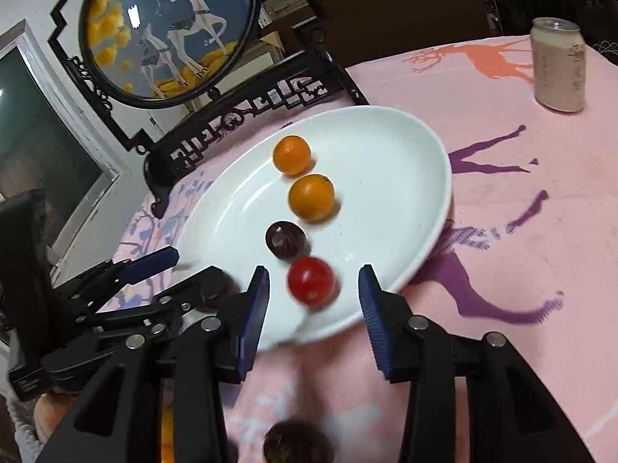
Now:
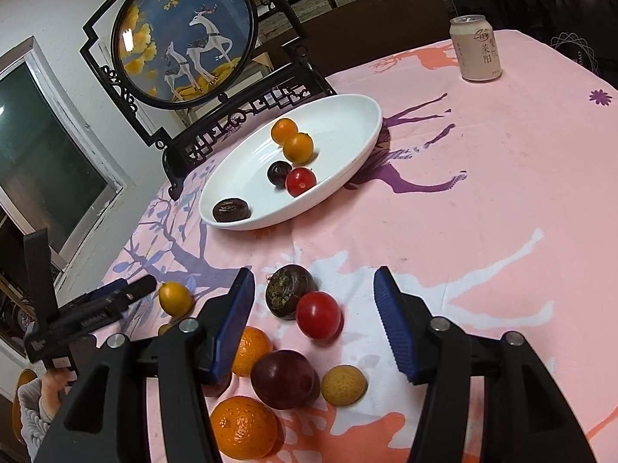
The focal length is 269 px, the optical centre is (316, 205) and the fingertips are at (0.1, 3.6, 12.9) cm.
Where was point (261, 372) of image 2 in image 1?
out of view
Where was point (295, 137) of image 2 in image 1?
[308, 183]
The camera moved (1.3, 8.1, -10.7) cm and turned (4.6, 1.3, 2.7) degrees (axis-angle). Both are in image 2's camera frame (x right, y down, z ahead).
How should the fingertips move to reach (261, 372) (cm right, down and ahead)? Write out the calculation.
Match in image 1: out of view, so can't triangulate
Estimated depth ~ 13.0 cm
Right of the camera ~ -3.1 cm
Down from the camera ~ 9.5 cm
Offset = (right, down, depth) - fingertips = (-3.1, 9.5, 13.0) - (0.1, 3.6, 12.9) = (-3.2, 5.9, 0.1) cm
Would the fingertips close on that exact spot? no
